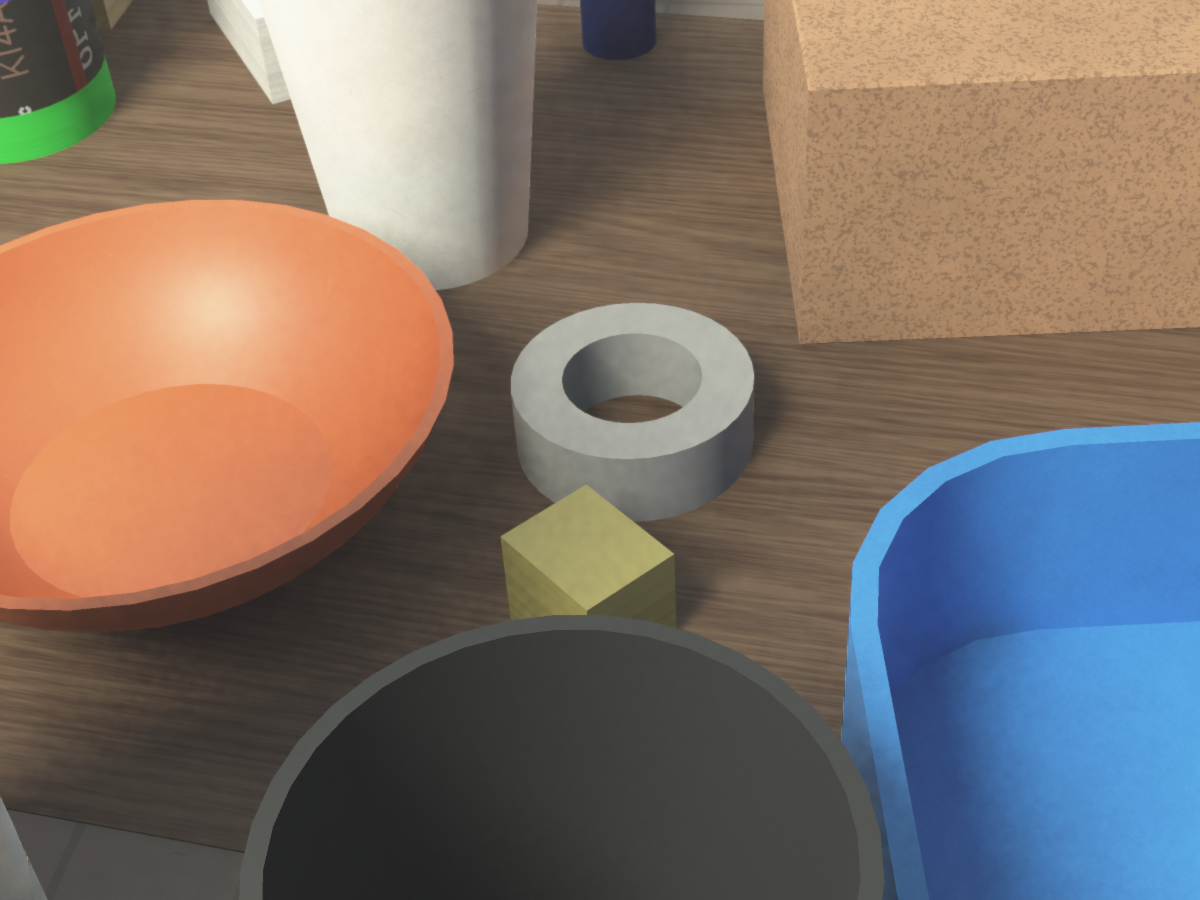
[INFO] the bowl at (x=201, y=405) z distance from camera (m): 0.42
[INFO] the block at (x=587, y=564) observed depth (m): 0.34
[INFO] the spot at (x=1046, y=280)-the spot at (x=296, y=154) closer to camera: spot at (x=1046, y=280)
[INFO] the spot at (x=673, y=758) z-depth (m): 0.26
[INFO] camera range to the spot at (x=1089, y=757) (m): 0.33
[INFO] the spot at (x=443, y=193) vs the spot at (x=277, y=762) closest: spot at (x=277, y=762)
[INFO] estimated depth of the spot at (x=696, y=10) (m): 0.56
